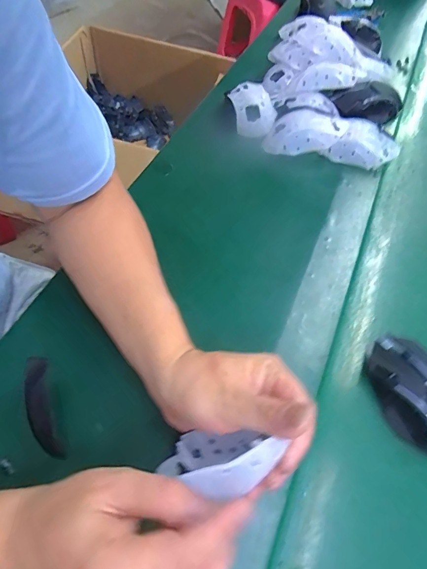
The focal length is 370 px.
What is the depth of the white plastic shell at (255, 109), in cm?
55.3
